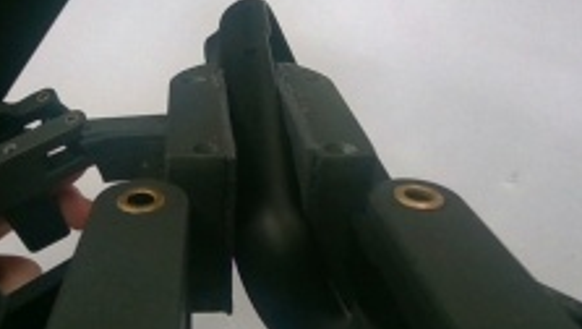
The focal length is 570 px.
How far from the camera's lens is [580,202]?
22.1 cm

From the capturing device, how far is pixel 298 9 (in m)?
0.326

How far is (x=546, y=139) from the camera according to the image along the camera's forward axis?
234mm

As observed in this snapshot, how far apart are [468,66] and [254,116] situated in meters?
0.182

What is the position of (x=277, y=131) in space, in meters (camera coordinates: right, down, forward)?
(-0.003, -0.006, 0.101)

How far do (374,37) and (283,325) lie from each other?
8.93 inches

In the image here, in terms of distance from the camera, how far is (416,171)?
256 mm

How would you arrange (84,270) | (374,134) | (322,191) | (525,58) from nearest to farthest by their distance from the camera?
(84,270) → (322,191) → (525,58) → (374,134)

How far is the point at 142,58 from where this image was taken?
1.278 feet

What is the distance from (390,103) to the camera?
0.274 metres

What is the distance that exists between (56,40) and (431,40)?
1.102ft

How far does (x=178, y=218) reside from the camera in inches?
2.76

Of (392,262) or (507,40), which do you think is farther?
(507,40)

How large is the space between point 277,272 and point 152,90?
308 mm

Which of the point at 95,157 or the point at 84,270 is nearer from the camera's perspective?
the point at 84,270

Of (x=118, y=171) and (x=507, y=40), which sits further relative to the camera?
(x=507, y=40)

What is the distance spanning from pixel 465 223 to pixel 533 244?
166mm

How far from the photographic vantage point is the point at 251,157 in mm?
96

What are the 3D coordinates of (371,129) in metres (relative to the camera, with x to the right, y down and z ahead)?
(0.037, -0.017, 0.275)

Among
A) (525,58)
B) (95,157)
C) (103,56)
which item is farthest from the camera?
(103,56)

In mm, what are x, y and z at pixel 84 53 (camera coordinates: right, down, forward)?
(-165, -89, 433)

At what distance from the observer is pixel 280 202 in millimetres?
88

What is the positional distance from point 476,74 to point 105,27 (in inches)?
11.52
